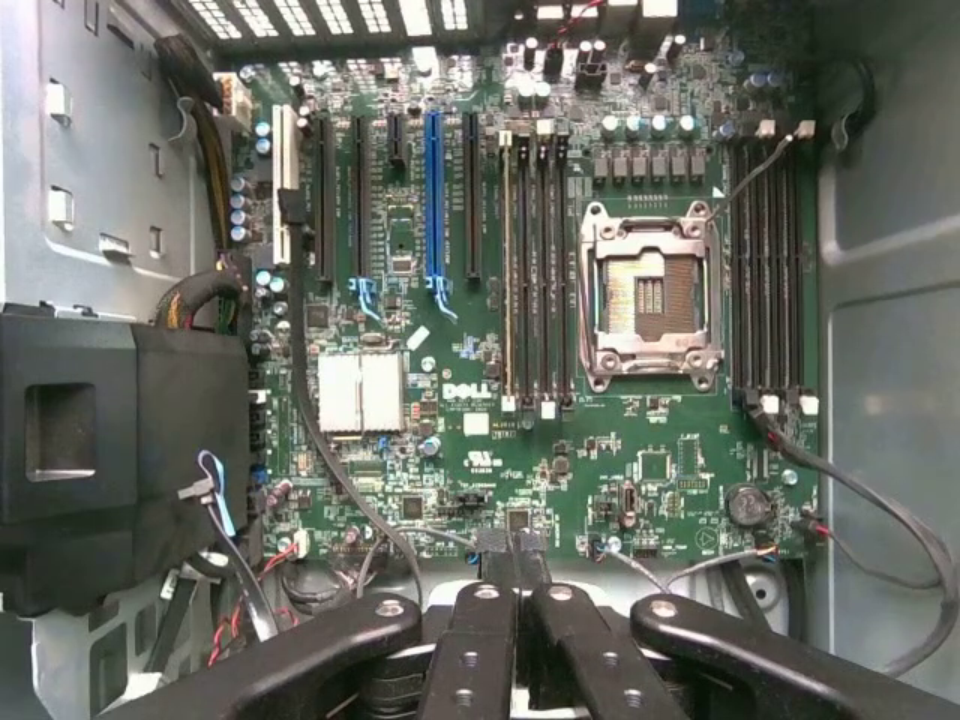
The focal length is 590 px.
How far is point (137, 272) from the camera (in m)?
0.256
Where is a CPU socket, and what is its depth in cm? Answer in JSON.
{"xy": [648, 278], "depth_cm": 31.8}
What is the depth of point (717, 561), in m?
0.301
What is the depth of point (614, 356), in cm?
31.5
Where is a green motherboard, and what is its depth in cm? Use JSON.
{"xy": [515, 374], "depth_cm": 32.0}
